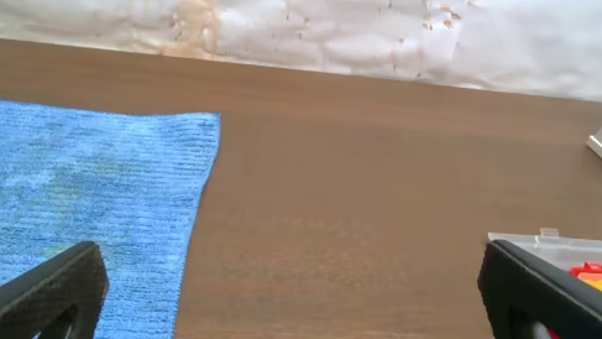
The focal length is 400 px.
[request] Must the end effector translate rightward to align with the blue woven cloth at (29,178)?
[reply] no
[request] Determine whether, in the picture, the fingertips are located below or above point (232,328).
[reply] above
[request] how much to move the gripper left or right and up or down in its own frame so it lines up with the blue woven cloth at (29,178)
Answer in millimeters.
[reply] left: 237 millimeters, then down: 129 millimeters
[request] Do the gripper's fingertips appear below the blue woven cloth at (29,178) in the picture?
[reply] yes
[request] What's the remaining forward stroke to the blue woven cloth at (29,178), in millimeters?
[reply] approx. 203 millimeters
